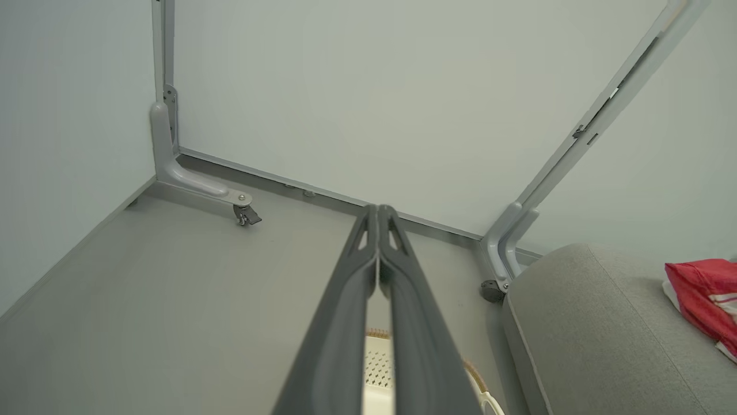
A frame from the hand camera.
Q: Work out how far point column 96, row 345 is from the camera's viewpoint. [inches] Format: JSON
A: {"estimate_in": 16.5}
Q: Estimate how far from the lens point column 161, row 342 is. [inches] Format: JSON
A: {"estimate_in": 18.0}
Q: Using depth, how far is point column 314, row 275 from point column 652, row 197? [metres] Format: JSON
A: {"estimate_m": 1.020}
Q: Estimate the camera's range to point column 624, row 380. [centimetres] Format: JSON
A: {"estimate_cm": 39.4}
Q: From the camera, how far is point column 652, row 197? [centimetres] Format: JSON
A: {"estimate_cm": 82.5}
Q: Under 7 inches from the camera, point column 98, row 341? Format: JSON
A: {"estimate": false}
